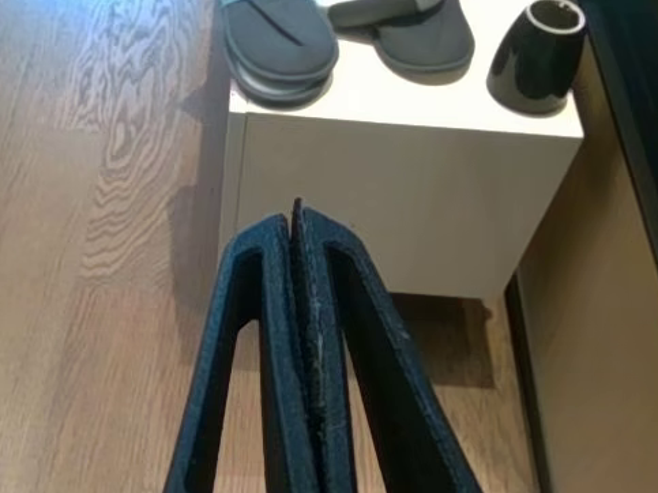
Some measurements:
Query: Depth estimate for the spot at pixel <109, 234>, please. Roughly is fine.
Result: 129 cm.
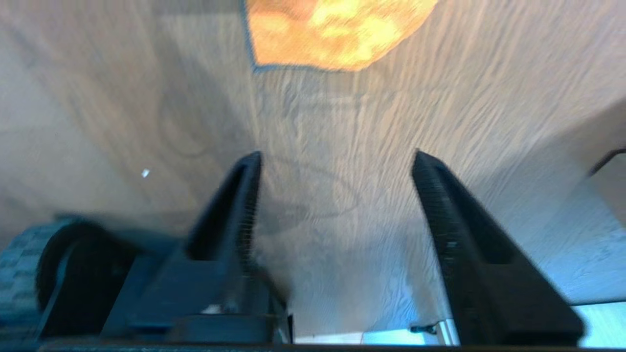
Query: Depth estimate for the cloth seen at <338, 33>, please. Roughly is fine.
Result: 25 cm.
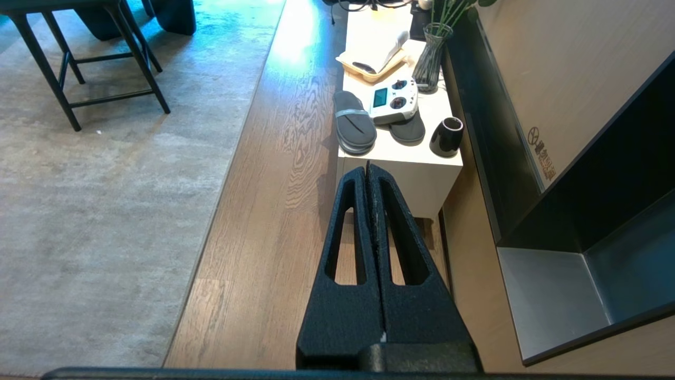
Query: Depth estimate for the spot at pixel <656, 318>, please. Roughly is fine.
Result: 51 cm.
